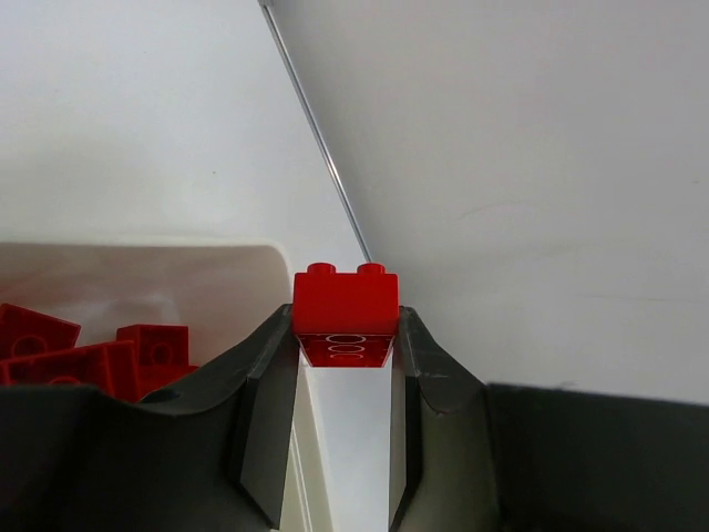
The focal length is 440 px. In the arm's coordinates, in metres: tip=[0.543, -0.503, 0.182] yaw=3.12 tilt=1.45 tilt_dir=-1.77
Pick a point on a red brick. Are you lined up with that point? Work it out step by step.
Red brick: pixel (345, 304)
Spot straight below the gripper: (99, 371)
Gap right in the image ≈ -0.015 m, after correcting for the viewing angle (in raw pixels, the point is right of the landing spot)
Gap up in the image ≈ -0.003 m
Image right, in the arm's axes = (cos(yaw), sin(yaw)) = (cos(3.12), sin(3.12)) = (-1.000, 0.022)
Image up, in the arm's axes = (-sin(yaw), cos(yaw)) = (-0.022, -1.000)
Move = gap right * image right + gap up * image up = -0.015 * (-1.000, 0.022) + (-0.003) * (-0.022, -1.000) = (0.015, 0.003) m
Goal = tip + move = (0.543, -0.503) + (0.015, 0.003) = (0.558, -0.500) m
Length of the move = sqrt(0.015^2 + 0.003^2) = 0.015 m
Lined up (within 0.02 m)? 0.015 < 0.02, so yes
